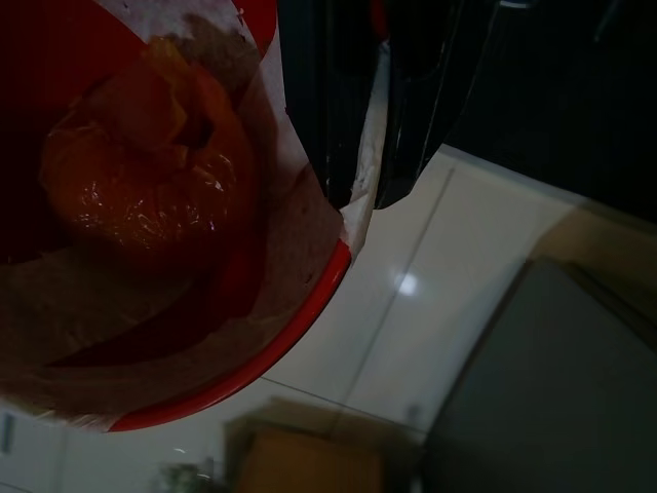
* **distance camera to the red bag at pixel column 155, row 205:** 0.18 m
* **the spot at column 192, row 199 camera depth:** 0.18 m
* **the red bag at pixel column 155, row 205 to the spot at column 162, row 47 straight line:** 0.09 m
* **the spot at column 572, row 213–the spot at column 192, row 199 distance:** 0.79 m
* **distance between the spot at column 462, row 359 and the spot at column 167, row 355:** 0.80 m
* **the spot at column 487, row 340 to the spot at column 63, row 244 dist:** 0.77 m
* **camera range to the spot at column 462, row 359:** 0.86 m
